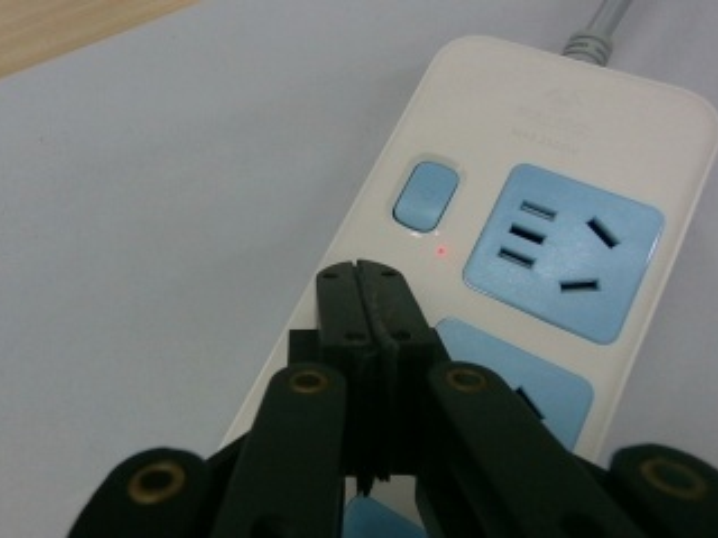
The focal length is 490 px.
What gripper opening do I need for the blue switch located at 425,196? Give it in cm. 1.1 centimeters
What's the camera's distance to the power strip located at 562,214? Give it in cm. 11.0 centimeters
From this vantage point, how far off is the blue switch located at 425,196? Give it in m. 0.118 meters
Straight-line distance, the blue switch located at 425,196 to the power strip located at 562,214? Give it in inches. 1.2 inches
